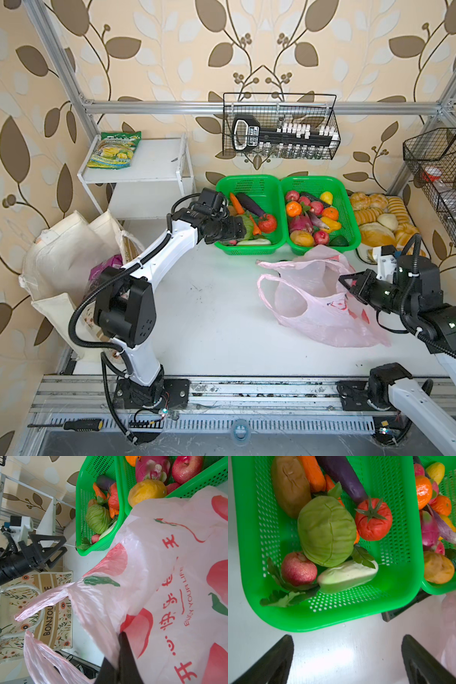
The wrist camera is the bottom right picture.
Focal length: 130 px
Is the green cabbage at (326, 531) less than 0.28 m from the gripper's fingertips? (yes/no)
Yes
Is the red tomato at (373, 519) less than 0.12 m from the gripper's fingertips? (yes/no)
No
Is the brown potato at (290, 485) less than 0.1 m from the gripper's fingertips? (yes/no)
No
